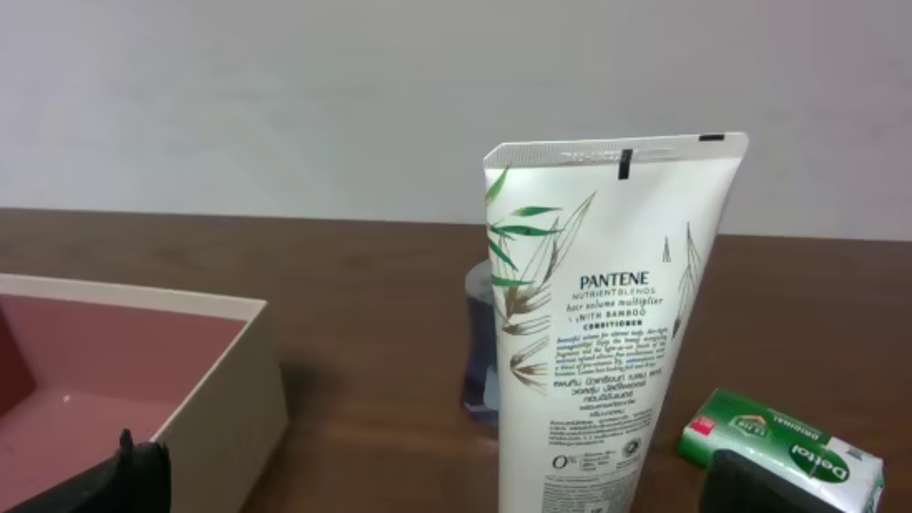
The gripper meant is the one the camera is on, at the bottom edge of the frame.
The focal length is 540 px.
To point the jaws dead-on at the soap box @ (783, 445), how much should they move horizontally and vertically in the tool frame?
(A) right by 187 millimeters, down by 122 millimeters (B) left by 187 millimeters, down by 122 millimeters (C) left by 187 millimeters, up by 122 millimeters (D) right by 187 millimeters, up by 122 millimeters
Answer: A
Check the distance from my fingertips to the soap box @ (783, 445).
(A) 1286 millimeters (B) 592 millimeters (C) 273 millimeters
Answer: C
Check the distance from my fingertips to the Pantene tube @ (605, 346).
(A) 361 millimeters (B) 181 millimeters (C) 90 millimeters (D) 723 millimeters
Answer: C
